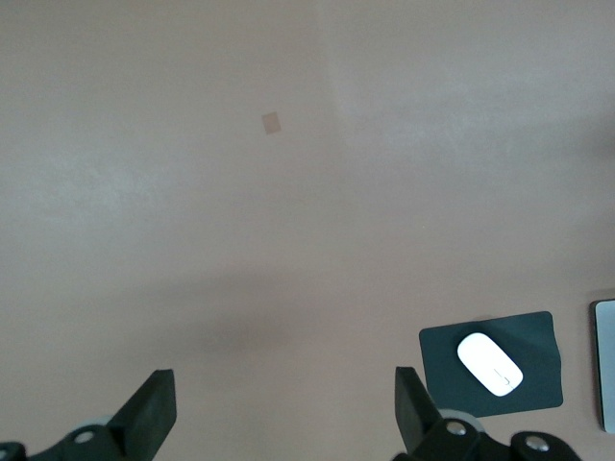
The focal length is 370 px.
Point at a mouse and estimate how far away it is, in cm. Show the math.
Pixel: (489, 363)
Edge pixels: (464, 339), (513, 388)
Size in the image = √((513 − 464)² + (388 − 339)²) = 69 px
Real size ≈ 10.8 cm
Depth = focal length × real size / size in the image = 370 × 10.8 / 69 = 57.9 cm
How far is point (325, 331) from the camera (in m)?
0.60
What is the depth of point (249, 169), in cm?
57.6
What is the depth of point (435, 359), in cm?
59.2
